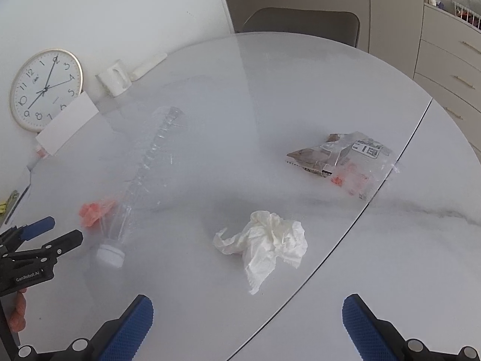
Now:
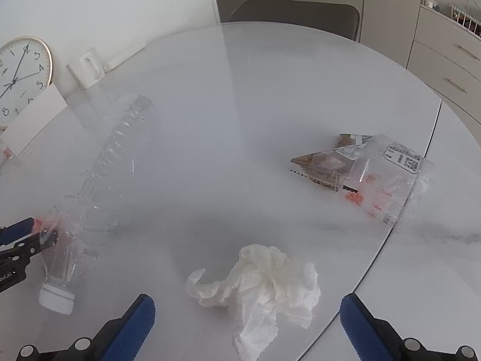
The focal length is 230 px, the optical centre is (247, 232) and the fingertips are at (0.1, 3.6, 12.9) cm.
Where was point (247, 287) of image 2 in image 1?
[254, 235]
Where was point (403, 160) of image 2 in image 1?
[366, 150]
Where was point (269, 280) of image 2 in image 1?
[270, 234]
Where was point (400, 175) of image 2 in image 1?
[374, 163]
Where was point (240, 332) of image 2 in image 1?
[248, 263]
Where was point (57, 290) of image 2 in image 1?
[113, 248]
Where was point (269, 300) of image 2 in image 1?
[271, 249]
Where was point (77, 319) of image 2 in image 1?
[124, 275]
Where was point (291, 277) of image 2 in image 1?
[285, 230]
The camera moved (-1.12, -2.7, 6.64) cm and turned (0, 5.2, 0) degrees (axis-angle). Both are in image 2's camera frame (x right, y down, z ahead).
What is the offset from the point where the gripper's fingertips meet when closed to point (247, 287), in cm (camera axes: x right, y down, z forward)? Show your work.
Match in image 1: (254, 235)
Lens distortion: small
Without the rotation = (254, 235) rotated by (0, -5.2, 0) degrees = (233, 235)
Parallax in y = 235 - 287 = -52 px
Pixels from centre = 235 - 232 = 3 px
Depth = (focal length · move down - pixels from centre · move ahead) / parallax = (230 · (-2.7) - 3 · 6.64) / (-52) = (-621 - 19.92) / (-52) = -640.92 / (-52) = 12.3 cm
Right of the camera = (x - centre x) · depth / focal length = (247 - 247) · 12.3 / 230 = 0.0 cm
Down from the camera = (y - centre y) · depth / focal length = (287 - 232) · 12.3 / 230 = 2.9 cm
From the fingertips = (right, down, depth) - fingertips = (0.0, 2.9, 12.3) - (0.1, 3.6, 12.9) = (-0.1, -0.7, -0.6) cm
Would the fingertips close on that exact spot? yes
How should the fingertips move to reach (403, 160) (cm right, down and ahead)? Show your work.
Match in image 1: (366, 150)
Lens distortion: too large to triangulate
Estimated depth ≈ 11.9 cm
Right of the camera ≈ 10.2 cm
Down from the camera ≈ -4.7 cm
From the fingertips = (right, down, depth) - fingertips = (10.2, -4.7, 11.9) - (0.1, 3.6, 12.9) = (10.1, -8.3, -1.0) cm
Would the fingertips close on that exact spot? no
